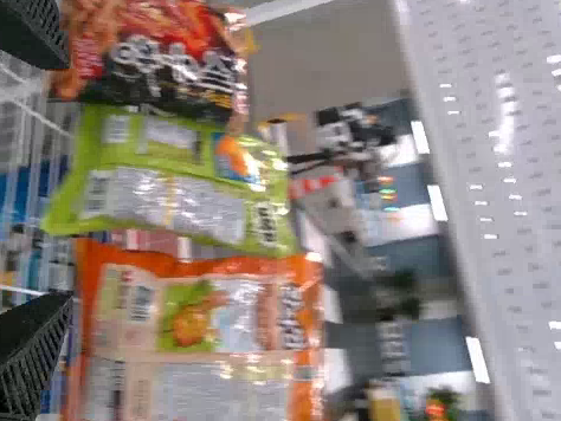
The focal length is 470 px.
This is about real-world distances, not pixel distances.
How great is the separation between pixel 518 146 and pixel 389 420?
6.669 metres

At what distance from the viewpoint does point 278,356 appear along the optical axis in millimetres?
412

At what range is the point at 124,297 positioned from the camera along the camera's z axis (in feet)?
1.319

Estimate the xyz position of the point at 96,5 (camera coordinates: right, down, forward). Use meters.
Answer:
(-0.193, -0.216, 0.465)

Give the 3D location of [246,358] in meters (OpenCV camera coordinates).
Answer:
(-0.029, 0.126, 0.404)

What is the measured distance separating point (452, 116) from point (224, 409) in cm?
34.5

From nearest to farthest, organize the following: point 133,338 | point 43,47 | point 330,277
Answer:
point 43,47 < point 133,338 < point 330,277

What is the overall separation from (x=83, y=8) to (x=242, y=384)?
15.82 inches

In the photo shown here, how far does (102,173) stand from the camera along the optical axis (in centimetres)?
42.4

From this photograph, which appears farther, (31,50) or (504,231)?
(504,231)

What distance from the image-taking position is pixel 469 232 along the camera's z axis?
1.419 ft

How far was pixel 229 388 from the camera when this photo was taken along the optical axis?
0.398 metres

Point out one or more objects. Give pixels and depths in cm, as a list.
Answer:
- Saewookkang (154, 52): 46.5 cm

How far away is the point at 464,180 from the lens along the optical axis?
0.445 meters

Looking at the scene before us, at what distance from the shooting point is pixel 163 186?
432 millimetres

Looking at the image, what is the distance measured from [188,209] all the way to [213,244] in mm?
40

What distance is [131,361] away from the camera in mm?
387

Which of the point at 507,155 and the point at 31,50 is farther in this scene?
the point at 507,155
